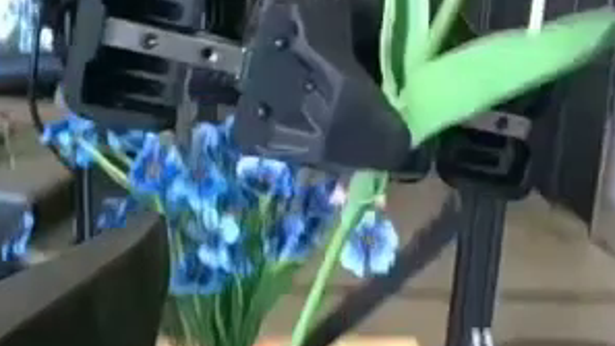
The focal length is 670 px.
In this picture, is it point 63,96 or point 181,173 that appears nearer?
point 63,96

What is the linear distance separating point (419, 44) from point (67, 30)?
119 millimetres

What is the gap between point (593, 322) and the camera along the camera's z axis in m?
2.790

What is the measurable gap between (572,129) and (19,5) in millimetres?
3675

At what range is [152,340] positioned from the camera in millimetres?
103

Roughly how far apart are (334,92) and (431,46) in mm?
46

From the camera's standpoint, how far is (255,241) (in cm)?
41.3

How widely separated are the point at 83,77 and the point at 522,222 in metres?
3.992

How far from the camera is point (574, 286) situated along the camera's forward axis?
123.11 inches

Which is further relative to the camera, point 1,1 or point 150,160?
point 1,1

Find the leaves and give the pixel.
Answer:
(493, 69)

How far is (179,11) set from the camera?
0.237 m

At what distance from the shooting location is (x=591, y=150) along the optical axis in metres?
3.936

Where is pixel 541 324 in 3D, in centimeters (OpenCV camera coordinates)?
(97.2, 62.4, 274.5)

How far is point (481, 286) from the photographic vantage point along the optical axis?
65.1 centimetres

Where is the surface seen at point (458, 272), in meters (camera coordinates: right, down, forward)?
(0.150, 0.097, 0.657)

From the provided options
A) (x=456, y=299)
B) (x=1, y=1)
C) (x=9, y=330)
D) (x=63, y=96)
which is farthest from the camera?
(x=1, y=1)

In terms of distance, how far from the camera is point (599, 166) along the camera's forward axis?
12.838ft
